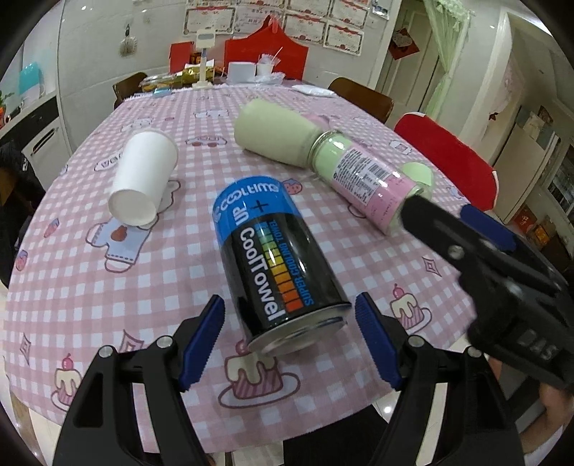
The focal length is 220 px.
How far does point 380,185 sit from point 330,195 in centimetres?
7.7

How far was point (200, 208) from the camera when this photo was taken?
0.216 meters

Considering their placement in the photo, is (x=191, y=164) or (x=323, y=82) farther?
(x=323, y=82)

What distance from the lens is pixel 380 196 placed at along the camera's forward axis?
0.674ft

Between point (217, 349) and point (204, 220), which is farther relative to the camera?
point (204, 220)

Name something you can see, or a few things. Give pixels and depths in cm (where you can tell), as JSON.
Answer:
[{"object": "pink checked tablecloth", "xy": [72, 287]}, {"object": "white paper cup", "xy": [144, 179], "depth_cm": 16.3}]

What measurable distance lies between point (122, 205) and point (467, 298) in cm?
38.6

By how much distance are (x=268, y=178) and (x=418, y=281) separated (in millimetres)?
182

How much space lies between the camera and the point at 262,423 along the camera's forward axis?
10.4 centimetres

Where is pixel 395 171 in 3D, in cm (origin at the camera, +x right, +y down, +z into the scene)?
(11.2, -7.2, 20.6)

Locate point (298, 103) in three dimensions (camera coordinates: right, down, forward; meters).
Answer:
(0.028, -0.393, 0.554)

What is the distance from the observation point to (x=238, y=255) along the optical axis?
123mm

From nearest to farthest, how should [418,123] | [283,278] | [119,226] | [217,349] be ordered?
[283,278] → [217,349] → [119,226] → [418,123]

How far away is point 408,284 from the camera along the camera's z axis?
0.198 m

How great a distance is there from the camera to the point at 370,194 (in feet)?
0.698

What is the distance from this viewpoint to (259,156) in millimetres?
305

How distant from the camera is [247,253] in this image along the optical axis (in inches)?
4.72

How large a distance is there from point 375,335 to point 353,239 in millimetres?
147
